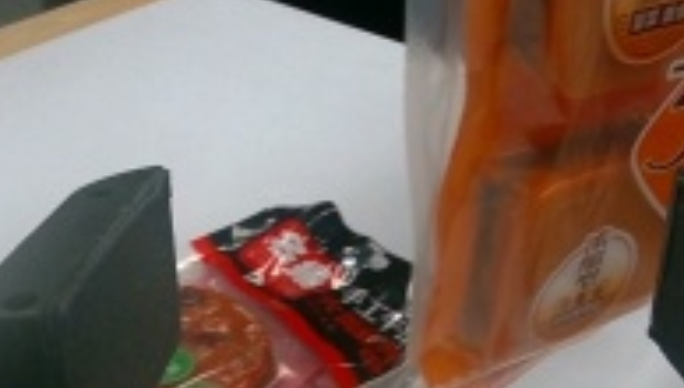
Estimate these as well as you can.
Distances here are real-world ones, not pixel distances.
Input: Estimate the distance that separates point column 33, row 361 and point column 618, row 379. Round it. Tell me briefly.
Output: About 28 cm apart.
Input: Is point column 252, row 291 nearer the camera than point column 361, row 128 is?
Output: yes
Input: Tell me how far into the scene point column 33, row 361 sits, measured from the camera. Round it. Tell me briefly.
Output: Depth: 7 cm.
